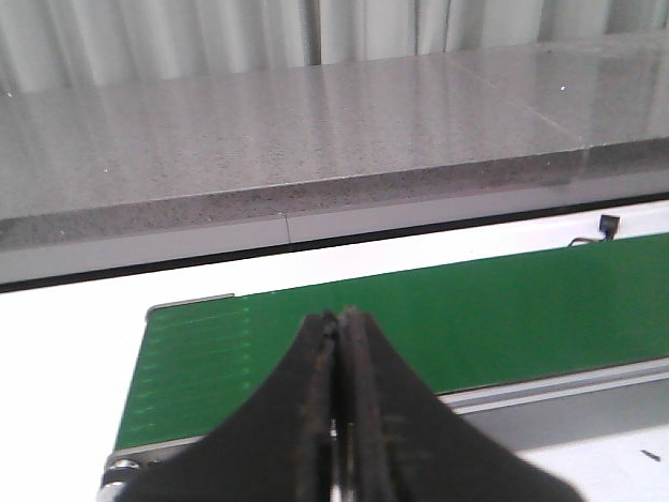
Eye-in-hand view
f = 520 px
<question>please estimate depth for the spot at pixel 346,229
Use inches.</question>
<answer>26.6in</answer>
<question>Could you estimate how far the spot at pixel 245,271 is from the camera (inches)?</question>
<answer>25.3in</answer>
<question>distance the spot at pixel 518,179 and the spot at pixel 542,37
Use inches.</question>
<answer>29.6in</answer>
<question>At what distance from the camera does the spot at pixel 215,450 appear (inches)?</question>
<answer>2.6in</answer>
<question>How far does the camera sit from the spot at pixel 292,31 (inches)?</question>
<answer>44.5in</answer>
<question>Quick one: depth of the spot at pixel 542,37 (inches)?</question>
<answer>48.2in</answer>
